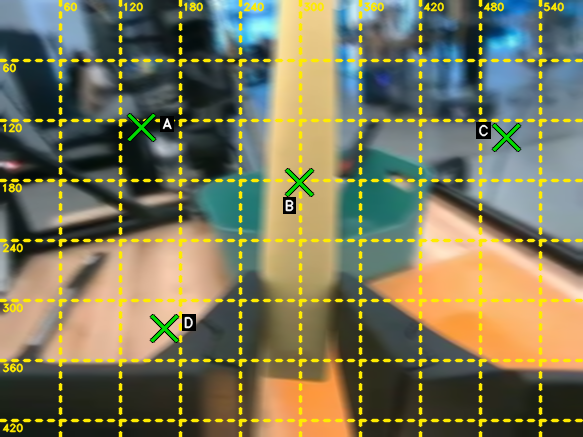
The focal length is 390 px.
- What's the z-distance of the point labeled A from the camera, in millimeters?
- 1061 mm.
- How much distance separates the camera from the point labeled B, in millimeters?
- 100 mm.
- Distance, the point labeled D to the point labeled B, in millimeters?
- 414 mm.
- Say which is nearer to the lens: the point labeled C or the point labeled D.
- The point labeled D.
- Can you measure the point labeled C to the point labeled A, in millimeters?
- 3085 mm.
